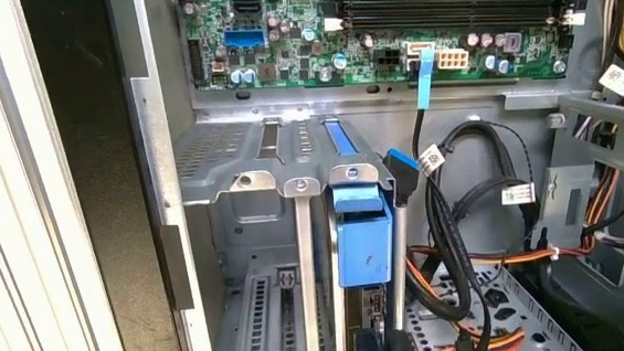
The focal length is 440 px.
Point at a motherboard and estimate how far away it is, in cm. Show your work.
Position in the image: (272, 20)
Edge pixels: (181, 22), (575, 22)
Size in pixels = 575 - 181 = 394 px
Actual size ≈ 23.6 cm
Depth = focal length * actual size / size in pixels = 440 * 23.6 / 394 = 26.4 cm
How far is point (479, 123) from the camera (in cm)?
30.8
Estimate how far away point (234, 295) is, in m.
0.303
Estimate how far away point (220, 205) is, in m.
0.307
